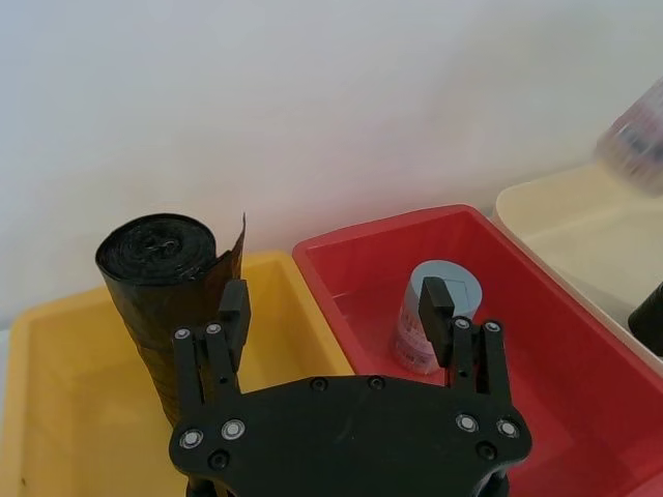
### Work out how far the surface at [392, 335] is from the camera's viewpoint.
36.1 cm

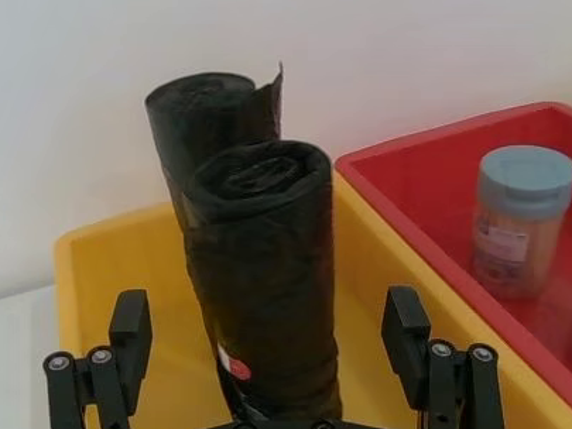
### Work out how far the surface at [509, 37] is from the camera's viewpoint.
45.2 cm

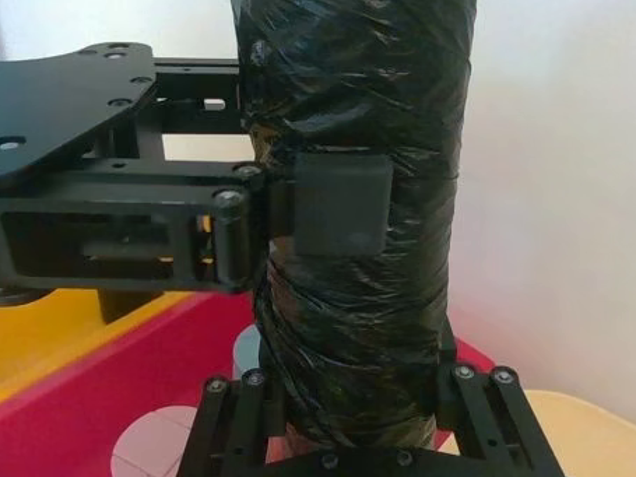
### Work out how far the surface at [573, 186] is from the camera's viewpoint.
30.4 cm

